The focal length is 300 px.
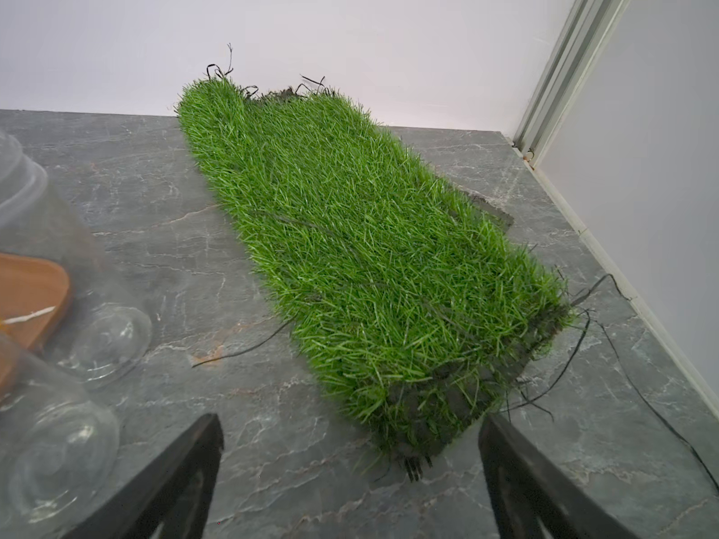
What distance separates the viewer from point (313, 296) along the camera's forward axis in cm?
17.3

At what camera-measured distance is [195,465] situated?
0.080 meters

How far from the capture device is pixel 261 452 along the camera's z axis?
155 millimetres

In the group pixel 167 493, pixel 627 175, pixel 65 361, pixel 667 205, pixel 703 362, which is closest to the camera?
pixel 167 493

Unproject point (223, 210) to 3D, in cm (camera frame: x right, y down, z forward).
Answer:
(-12.3, -5.0, 26.7)

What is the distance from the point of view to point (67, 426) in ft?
0.499

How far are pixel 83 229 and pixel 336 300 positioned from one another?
0.751ft

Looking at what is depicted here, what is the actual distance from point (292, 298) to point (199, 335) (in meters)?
0.068

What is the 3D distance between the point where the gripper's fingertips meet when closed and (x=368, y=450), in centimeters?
7.6

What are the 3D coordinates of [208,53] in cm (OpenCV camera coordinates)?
(-17.1, -22.8, 32.9)

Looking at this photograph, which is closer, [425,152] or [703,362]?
[703,362]

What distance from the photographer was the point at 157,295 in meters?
0.206

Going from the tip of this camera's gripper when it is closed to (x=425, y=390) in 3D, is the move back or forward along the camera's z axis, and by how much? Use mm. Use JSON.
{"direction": "forward", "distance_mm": 51}

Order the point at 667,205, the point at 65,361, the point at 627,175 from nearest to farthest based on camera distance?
the point at 65,361, the point at 667,205, the point at 627,175

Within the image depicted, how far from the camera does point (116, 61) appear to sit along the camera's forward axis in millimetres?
330

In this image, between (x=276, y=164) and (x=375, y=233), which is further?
(x=276, y=164)

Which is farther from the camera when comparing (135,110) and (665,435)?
(135,110)

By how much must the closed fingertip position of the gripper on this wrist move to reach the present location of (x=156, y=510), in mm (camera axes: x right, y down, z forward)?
(-41, 0, -32)

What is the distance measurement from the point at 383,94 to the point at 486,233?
0.837 ft

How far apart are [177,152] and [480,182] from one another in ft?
1.088

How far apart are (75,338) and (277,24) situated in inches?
12.94

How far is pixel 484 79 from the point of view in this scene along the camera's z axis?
37.4 centimetres

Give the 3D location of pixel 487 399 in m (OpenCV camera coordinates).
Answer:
(0.065, 0.062, 0.159)

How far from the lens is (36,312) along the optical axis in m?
0.184

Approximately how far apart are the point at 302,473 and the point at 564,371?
0.169 m

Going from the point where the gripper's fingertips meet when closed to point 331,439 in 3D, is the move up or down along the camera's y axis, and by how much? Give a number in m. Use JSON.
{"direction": "down", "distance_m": 0.036}

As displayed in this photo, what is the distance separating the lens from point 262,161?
23.8 centimetres
